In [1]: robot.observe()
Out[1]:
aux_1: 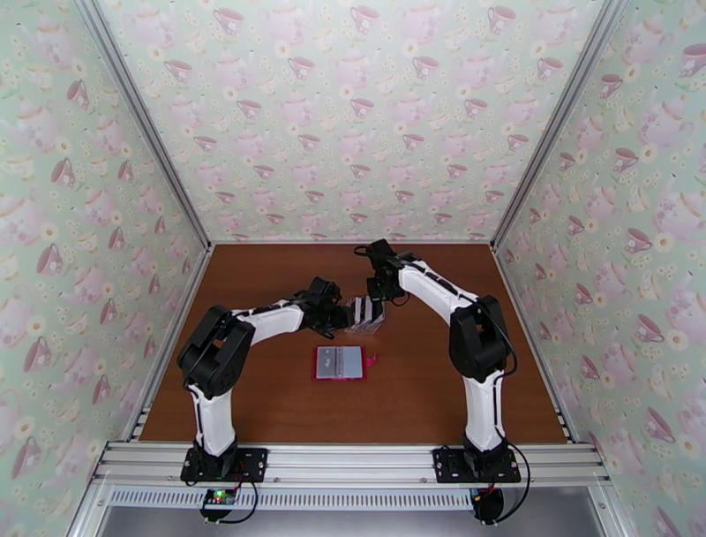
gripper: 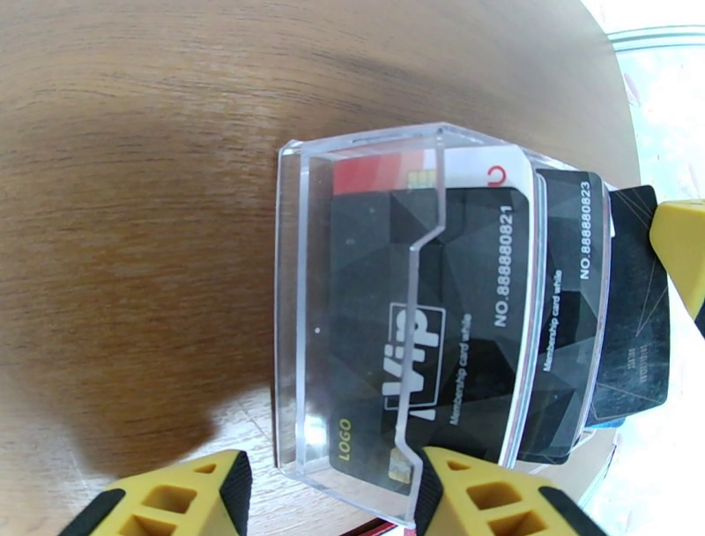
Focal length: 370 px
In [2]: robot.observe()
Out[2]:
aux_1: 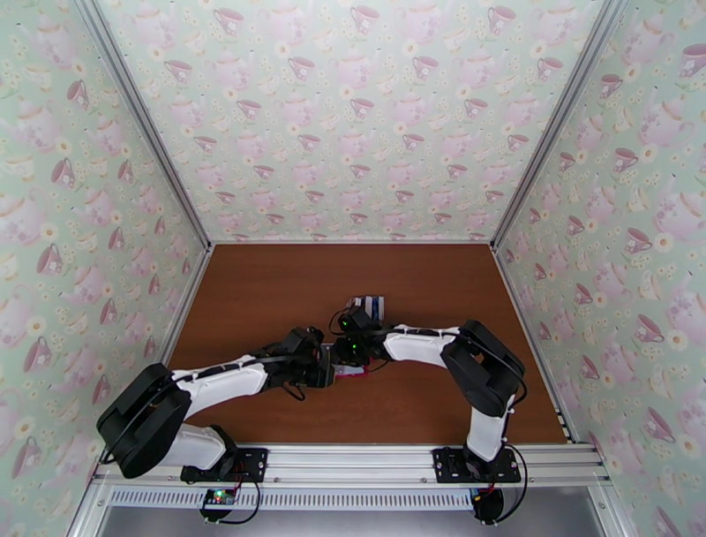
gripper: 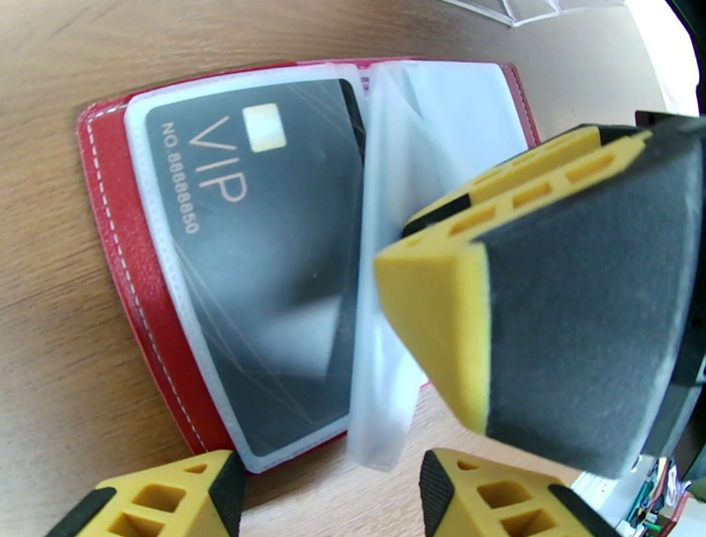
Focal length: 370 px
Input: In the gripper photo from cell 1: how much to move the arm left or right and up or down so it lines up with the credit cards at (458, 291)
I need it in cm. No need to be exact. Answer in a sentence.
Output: The move is 2 centimeters to the right and 5 centimeters up.
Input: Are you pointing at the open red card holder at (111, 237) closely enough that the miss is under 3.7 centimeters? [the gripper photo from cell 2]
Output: No
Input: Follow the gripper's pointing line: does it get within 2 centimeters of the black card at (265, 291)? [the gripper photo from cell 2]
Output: No
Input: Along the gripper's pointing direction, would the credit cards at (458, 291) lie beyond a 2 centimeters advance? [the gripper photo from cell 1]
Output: No
